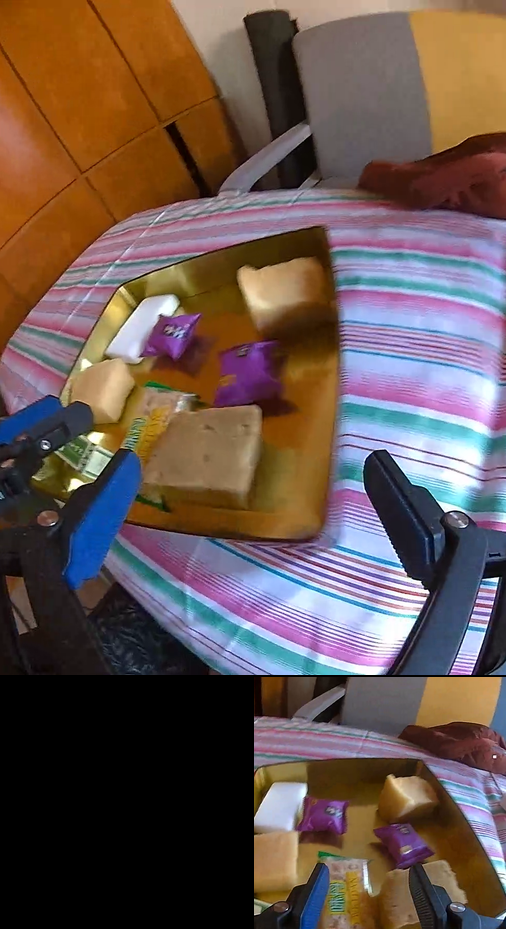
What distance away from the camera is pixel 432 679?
83.8 centimetres

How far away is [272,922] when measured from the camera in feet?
0.195

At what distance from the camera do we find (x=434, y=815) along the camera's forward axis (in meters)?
0.315

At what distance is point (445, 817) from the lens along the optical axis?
294 millimetres

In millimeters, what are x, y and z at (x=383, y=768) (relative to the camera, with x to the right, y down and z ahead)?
(5, -58, 338)

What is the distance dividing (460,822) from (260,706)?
3.850 feet

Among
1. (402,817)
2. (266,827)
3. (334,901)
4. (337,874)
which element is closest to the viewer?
(334,901)

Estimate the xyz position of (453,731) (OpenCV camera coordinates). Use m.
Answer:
(0.228, -0.222, 0.576)

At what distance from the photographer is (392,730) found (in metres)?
0.994

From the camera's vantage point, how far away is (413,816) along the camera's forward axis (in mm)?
293

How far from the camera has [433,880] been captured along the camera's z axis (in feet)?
0.627

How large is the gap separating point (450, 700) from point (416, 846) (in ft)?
2.950

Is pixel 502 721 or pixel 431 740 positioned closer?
pixel 431 740

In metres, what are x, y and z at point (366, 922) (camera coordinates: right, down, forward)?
(-0.012, 0.113, 0.170)

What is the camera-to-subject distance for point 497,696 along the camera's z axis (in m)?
0.822

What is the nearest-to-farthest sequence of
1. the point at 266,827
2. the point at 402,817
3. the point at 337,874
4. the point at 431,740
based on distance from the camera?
the point at 337,874, the point at 266,827, the point at 402,817, the point at 431,740

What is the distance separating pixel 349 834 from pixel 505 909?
0.716 ft

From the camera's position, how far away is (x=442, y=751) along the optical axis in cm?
46.2

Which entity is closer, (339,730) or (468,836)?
(468,836)

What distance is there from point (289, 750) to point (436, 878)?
1.227 ft

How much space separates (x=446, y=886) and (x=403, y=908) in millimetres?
53

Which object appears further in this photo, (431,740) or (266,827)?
(431,740)

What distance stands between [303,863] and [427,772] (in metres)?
0.235
